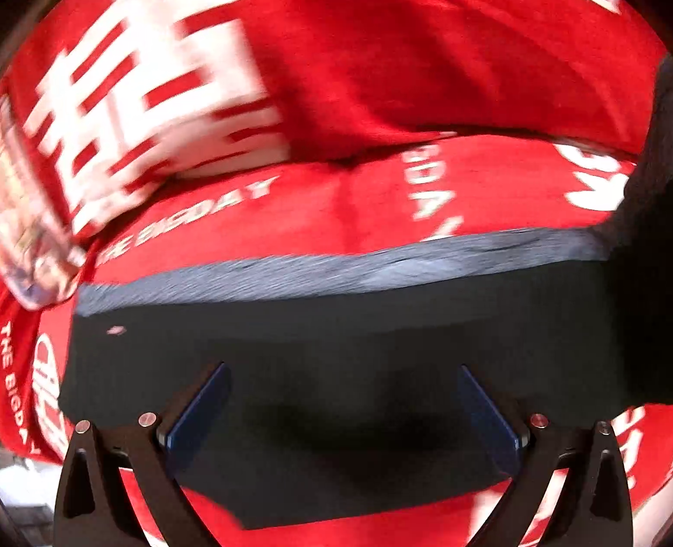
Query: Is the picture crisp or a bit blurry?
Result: It is a bit blurry, with soft, smeared detail across the fabric.
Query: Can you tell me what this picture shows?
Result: A black piece of clothing with a grey band lies on red fabric printed with white lettering and shapes, with two dark gripper fingers reaching in from the bottom.
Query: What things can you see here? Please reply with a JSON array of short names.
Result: ["black garment with a grey band", "red fabric with white print", "two dark gripper fingers", "dark object at the right edge", "pale pinkish item at the left edge"]
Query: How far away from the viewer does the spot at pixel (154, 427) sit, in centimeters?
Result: 6
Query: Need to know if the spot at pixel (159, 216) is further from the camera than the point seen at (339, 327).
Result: yes
